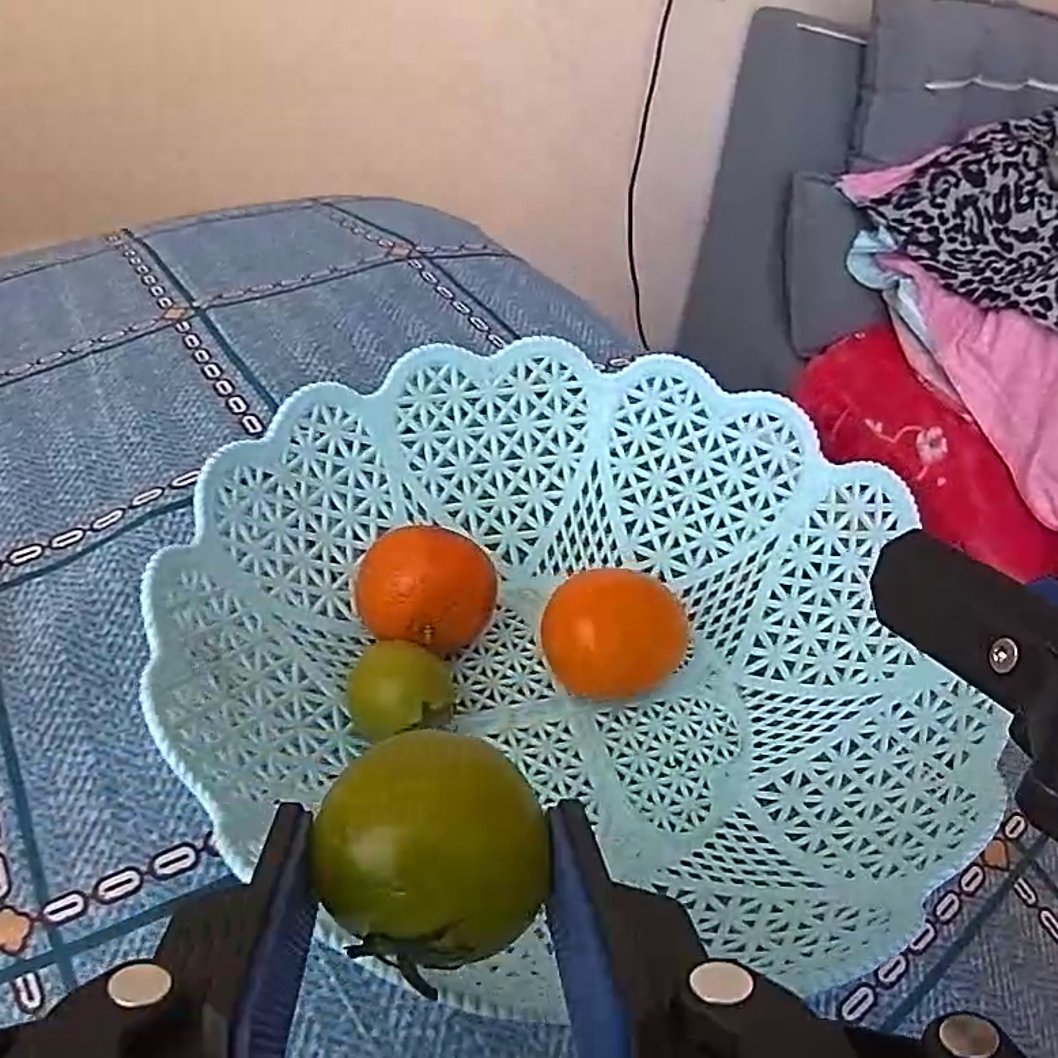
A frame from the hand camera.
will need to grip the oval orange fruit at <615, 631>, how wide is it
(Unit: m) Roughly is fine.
It's about 0.04 m across.
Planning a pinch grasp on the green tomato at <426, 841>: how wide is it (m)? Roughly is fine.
Just about 0.03 m.
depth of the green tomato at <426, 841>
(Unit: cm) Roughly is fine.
11 cm or so.
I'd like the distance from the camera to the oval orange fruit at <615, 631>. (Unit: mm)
It's 213 mm away.
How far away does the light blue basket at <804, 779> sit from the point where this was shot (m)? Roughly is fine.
0.21 m from the camera.
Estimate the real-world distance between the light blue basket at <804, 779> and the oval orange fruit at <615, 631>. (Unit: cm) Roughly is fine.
7 cm
